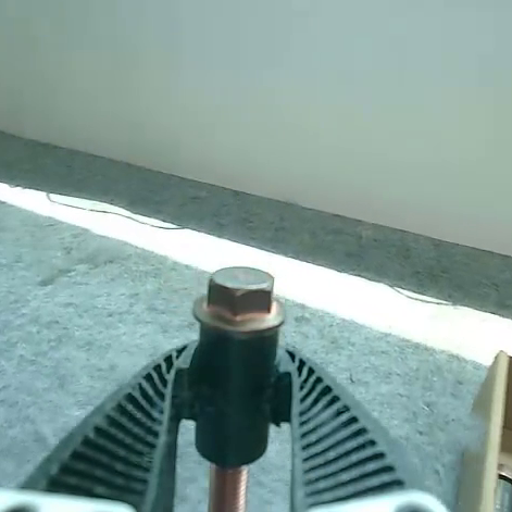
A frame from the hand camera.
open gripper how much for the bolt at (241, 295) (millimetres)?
14
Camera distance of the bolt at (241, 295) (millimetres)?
105
